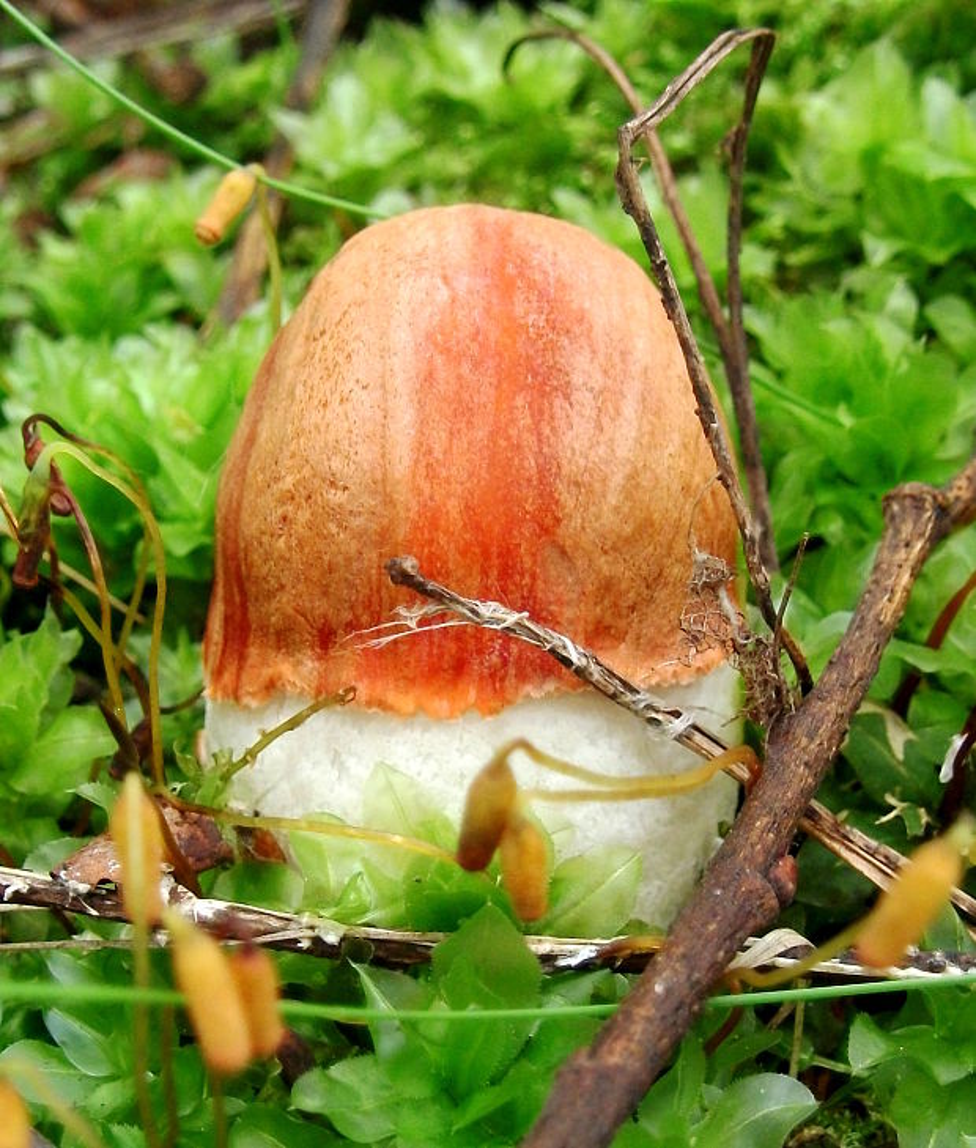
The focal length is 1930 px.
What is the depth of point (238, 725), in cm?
7.9
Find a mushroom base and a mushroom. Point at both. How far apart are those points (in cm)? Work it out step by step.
Mushroom base: pixel (471, 742), depth: about 7.4 cm
Mushroom: pixel (495, 501), depth: about 7.3 cm
Offset in the image plane: about 0.9 cm
Depth offset = 7.4 - 7.3 = 0.1 cm
Total distance = sqrt(offset in the image plane^2 + depth offset^2) = sqrt(0.9^2 + 0.1^2) = 0.9 cm
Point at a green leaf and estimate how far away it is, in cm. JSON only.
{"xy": [484, 985], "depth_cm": 6.9}
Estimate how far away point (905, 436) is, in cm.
9.3
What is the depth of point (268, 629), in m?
0.08
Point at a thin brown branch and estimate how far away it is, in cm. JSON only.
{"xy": [683, 326], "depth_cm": 7.1}
